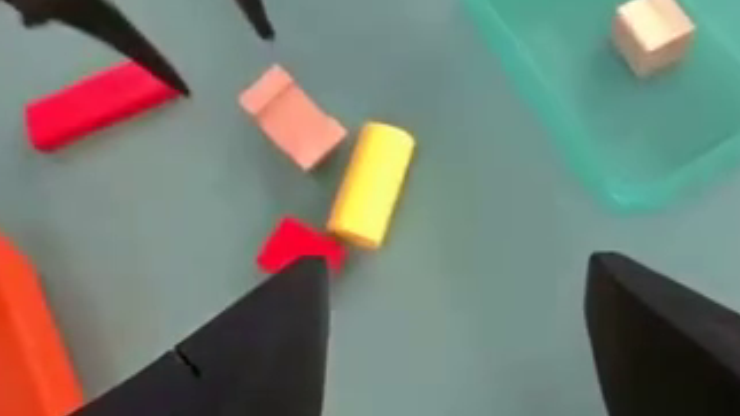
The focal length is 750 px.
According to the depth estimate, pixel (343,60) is 0.445 m from the camera.
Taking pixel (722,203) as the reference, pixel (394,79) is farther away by 0.061 m.
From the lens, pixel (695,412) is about 0.076 m away.
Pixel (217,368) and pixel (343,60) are 0.386 m apart.
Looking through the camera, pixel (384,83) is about 0.434 m away.
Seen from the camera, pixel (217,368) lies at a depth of 0.073 m.
